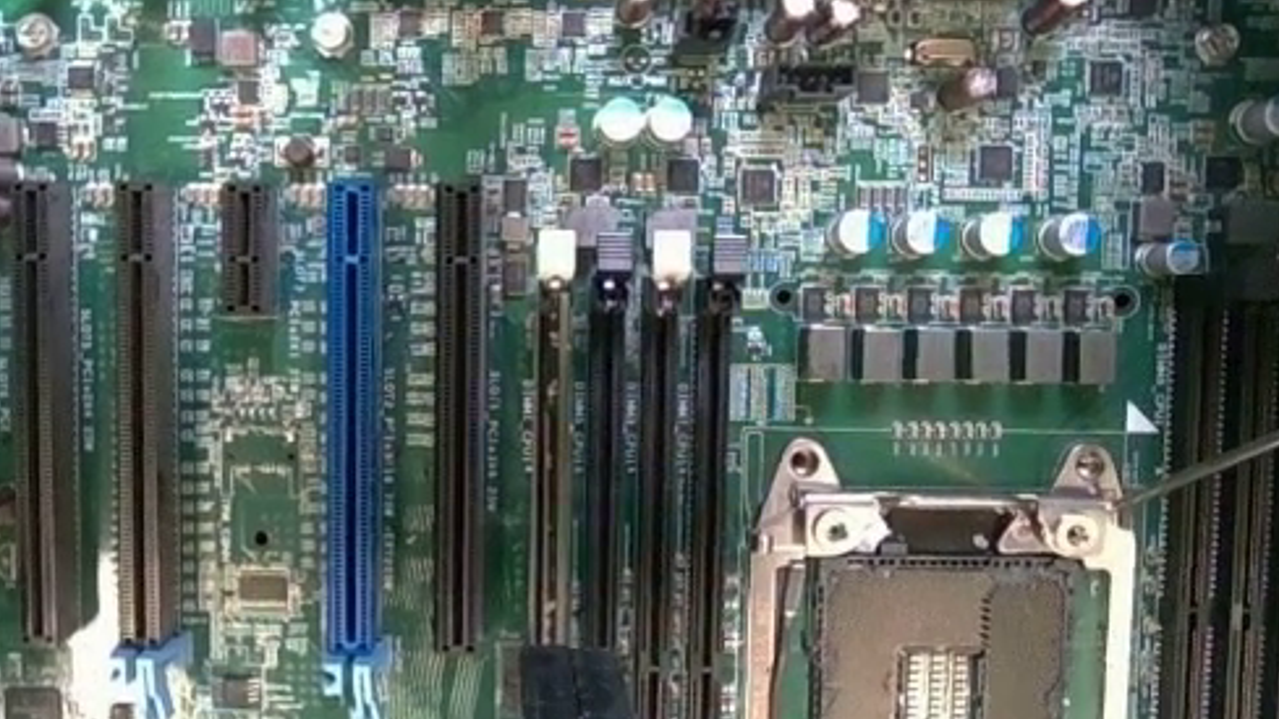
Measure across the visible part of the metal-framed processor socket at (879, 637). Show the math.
Physical size ≈ 7.7 cm
Edge pixels: (743, 634), (1130, 645)
Size in pixels = √((1130 - 743)² + (645 - 634)²) = 387 px
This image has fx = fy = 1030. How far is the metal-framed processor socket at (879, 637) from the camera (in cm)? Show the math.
Depth = focal length × physical size / size in pixels = 1030 × 7.7 / 387 = 20.5 cm
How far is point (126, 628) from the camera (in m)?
0.202
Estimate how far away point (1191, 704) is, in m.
0.204
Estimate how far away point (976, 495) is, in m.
0.202
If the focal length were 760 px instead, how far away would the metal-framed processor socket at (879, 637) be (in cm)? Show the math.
Depth = focal length × physical size / size in pixels = 760 × 7.7 / 387 = 15.1 cm
